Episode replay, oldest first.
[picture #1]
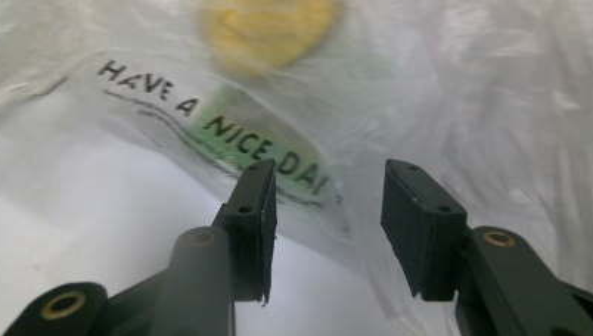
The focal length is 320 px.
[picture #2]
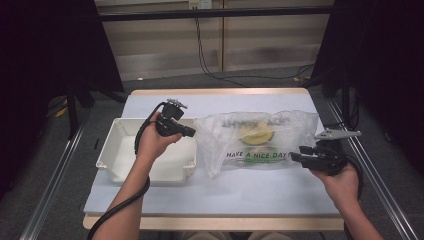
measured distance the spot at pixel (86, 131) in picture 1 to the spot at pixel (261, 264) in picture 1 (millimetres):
256
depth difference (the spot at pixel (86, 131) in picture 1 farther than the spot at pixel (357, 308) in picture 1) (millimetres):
83
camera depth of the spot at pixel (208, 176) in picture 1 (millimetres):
231
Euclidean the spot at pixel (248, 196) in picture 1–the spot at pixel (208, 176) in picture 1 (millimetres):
155
